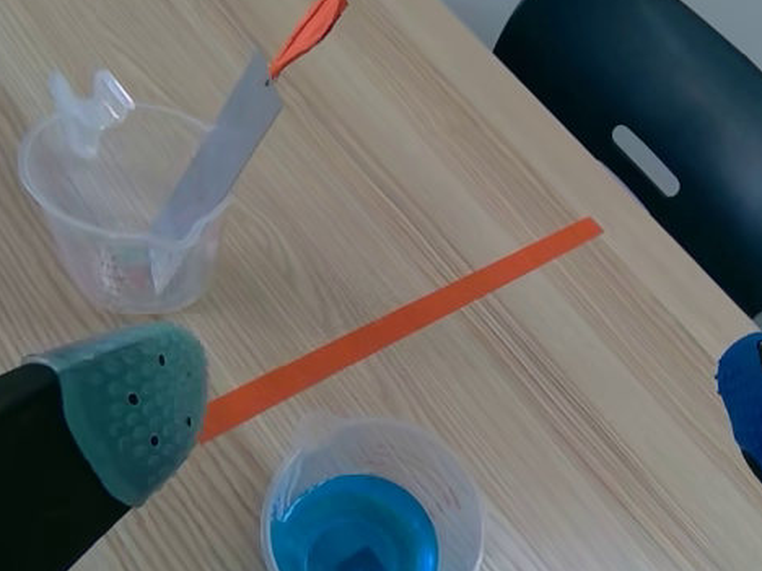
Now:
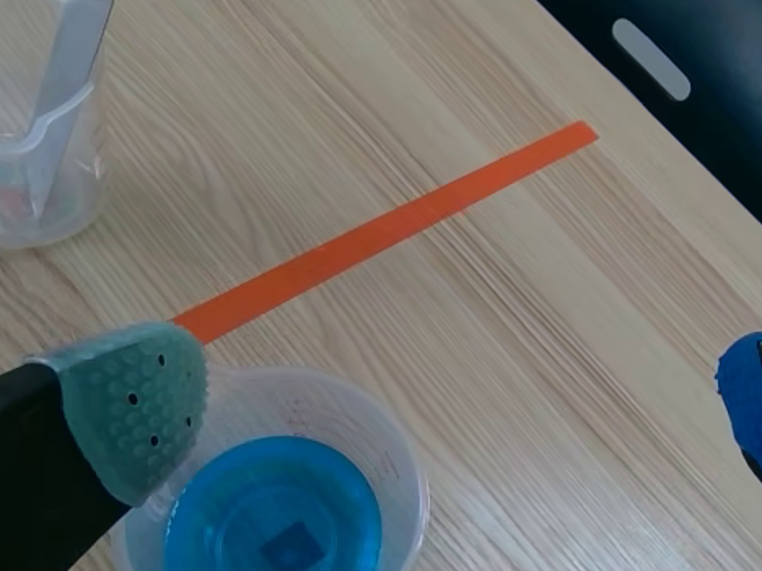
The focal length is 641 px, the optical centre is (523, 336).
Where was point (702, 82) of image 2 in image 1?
[689, 181]
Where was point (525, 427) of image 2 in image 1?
[544, 475]
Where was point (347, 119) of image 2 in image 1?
[398, 213]
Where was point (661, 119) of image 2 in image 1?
[654, 213]
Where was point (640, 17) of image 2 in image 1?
[636, 124]
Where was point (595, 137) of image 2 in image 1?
[600, 231]
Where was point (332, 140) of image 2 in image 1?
[387, 231]
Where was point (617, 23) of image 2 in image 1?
[617, 129]
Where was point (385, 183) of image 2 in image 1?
[429, 267]
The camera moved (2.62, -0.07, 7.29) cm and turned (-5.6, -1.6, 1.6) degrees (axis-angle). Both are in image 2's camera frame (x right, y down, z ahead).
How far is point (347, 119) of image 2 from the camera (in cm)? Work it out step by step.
Same point in image 1: (398, 213)
Lens distortion: small
Without the rotation = (398, 213) rotated by (5.6, 1.6, -1.6) degrees = (409, 151)
Shift in x = 409 - 347 = 62 px
Pixels from centre = 409 - 523 = -114 px
Depth = (focal length × move right - pixels from centre × move ahead) / shift = (641 × 2.62 - (-114) × 7.29) / 62 = (1679.42 - (-831.06)) / 62 = 2510.48 / 62 = 40.5 cm
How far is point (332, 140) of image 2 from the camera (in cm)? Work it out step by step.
Same point in image 1: (387, 231)
Lens distortion: small
Without the rotation = (387, 231) rotated by (5.6, 1.6, -1.6) degrees = (399, 170)
Shift in x = 399 - 332 = 67 px
Pixels from centre = 399 - 523 = -124 px
Depth = (focal length × move right - pixels from centre × move ahead) / shift = (641 × 2.62 - (-124) × 7.29) / 67 = (1679.42 - (-903.96)) / 67 = 2583.38 / 67 = 38.6 cm
